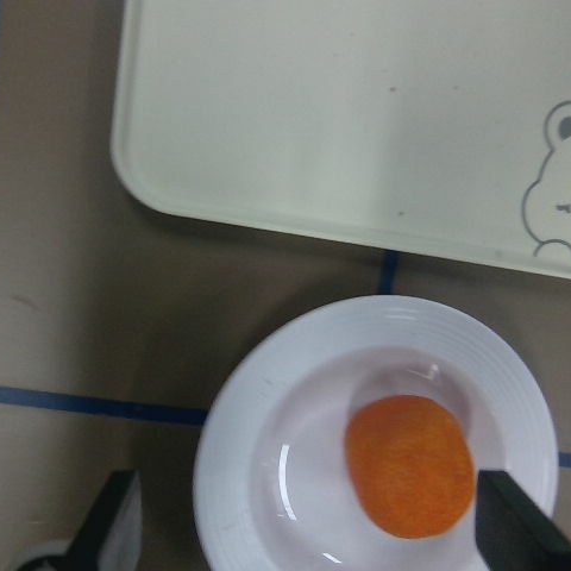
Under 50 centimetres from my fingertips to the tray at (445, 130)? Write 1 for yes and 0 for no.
1

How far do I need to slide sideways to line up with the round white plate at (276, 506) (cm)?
0.4 to the left

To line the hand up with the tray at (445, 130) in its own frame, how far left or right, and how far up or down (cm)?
9.9 to the right, then 13.3 up

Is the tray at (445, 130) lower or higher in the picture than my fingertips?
higher

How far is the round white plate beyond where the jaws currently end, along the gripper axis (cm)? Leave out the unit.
16.4

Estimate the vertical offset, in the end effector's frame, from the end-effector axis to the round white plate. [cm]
9.4 down

